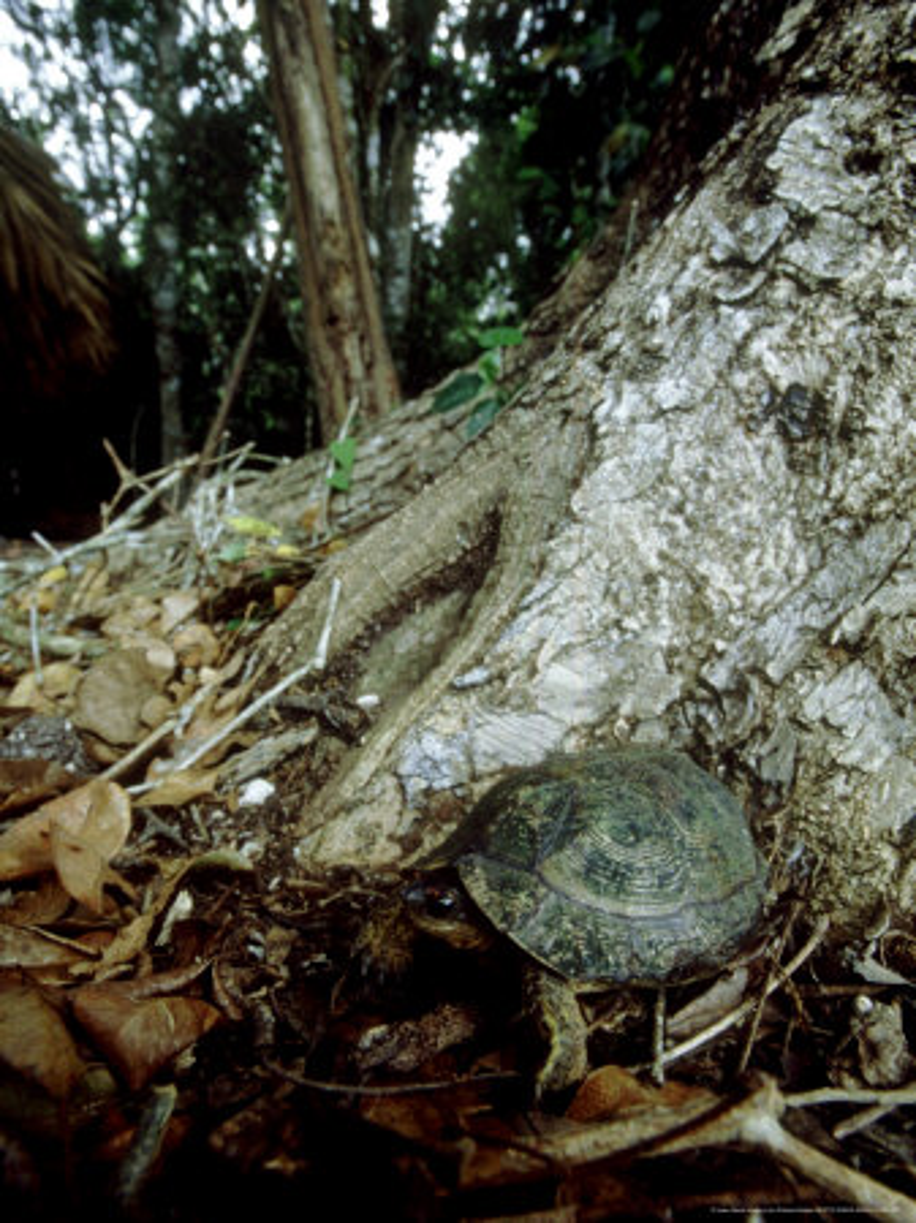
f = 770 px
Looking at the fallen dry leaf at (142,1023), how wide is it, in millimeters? approximately 42 mm
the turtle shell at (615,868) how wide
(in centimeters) approximately 10.9 cm
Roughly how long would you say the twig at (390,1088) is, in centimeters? approximately 8.9 cm
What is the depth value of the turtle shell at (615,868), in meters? approximately 0.358 m
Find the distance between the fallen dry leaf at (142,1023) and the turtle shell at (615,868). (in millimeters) approximately 207 mm
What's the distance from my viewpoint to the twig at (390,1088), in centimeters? approximately 27.5 cm
